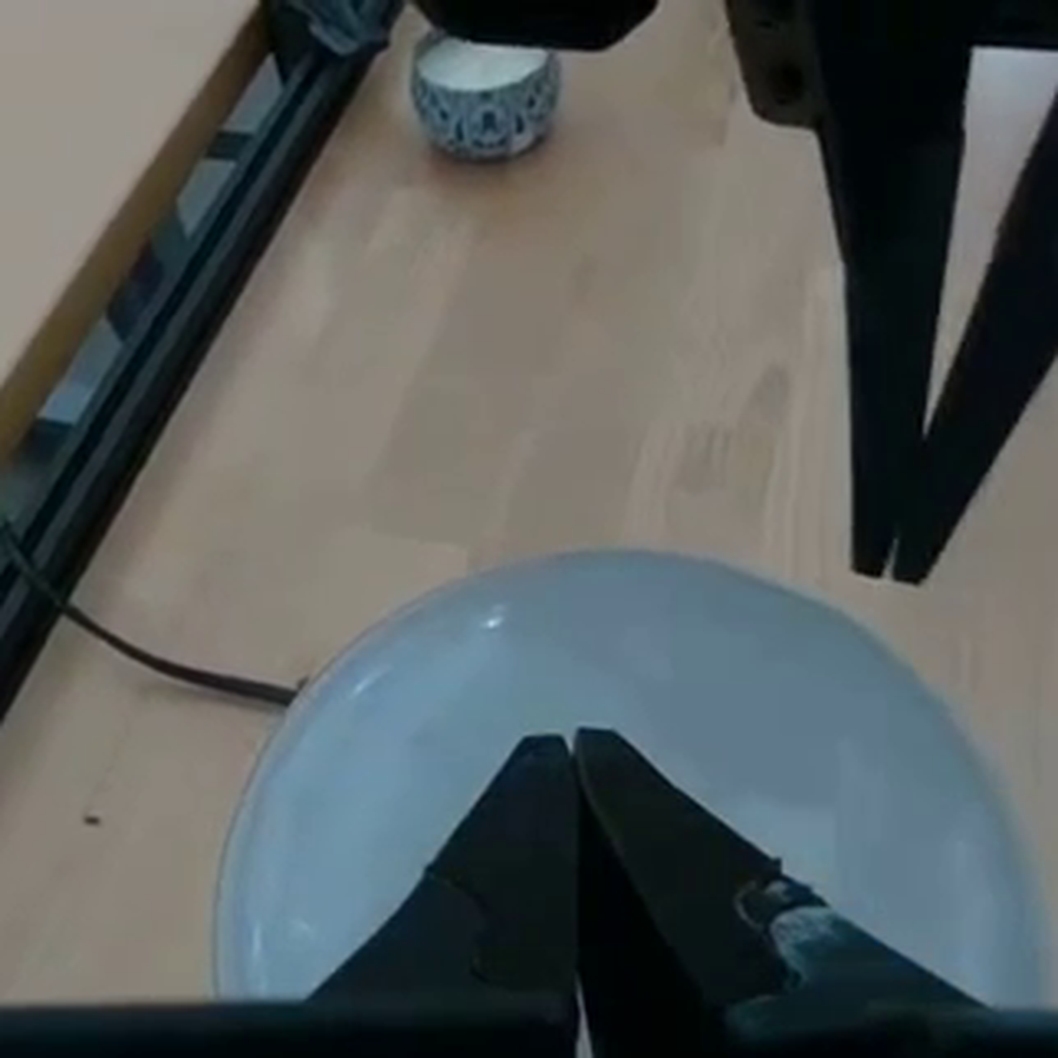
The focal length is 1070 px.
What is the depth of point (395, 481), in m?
0.369
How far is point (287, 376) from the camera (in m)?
0.398
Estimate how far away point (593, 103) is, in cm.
47.9
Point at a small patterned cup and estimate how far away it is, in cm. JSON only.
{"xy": [487, 93], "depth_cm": 43.5}
